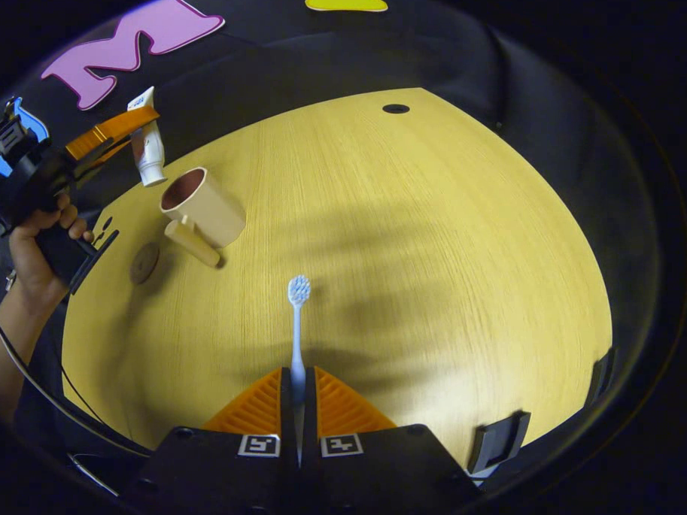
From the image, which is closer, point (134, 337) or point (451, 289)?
point (451, 289)

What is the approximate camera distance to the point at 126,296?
30.9 cm

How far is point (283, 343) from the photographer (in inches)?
8.91

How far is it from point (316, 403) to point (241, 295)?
205 mm

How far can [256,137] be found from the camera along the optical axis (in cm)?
44.5

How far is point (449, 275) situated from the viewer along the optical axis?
231 mm

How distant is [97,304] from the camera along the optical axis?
325mm

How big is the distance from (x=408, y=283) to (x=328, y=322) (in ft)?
0.299

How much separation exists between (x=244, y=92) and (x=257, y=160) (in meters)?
0.209

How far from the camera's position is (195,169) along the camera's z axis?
0.246 metres

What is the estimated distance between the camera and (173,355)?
0.237 meters

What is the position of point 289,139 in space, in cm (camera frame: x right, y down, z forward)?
(-9.3, -26.1, 40.9)

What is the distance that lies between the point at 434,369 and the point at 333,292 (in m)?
0.134

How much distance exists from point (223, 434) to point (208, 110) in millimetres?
614

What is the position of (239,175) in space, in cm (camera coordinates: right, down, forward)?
(-18.0, -17.1, 38.4)

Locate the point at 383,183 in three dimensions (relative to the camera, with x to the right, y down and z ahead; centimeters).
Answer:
(5.6, -11.1, 30.5)

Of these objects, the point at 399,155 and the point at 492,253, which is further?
the point at 399,155

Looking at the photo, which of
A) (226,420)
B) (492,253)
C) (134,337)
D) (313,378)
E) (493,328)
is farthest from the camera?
(134,337)

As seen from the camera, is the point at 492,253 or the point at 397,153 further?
the point at 397,153

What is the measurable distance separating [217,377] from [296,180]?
32.1 centimetres

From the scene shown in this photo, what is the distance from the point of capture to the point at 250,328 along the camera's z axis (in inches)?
9.47

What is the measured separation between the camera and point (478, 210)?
0.855 feet

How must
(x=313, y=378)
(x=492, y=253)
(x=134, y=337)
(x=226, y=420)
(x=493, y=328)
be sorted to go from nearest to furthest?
(x=226, y=420) → (x=313, y=378) → (x=493, y=328) → (x=492, y=253) → (x=134, y=337)
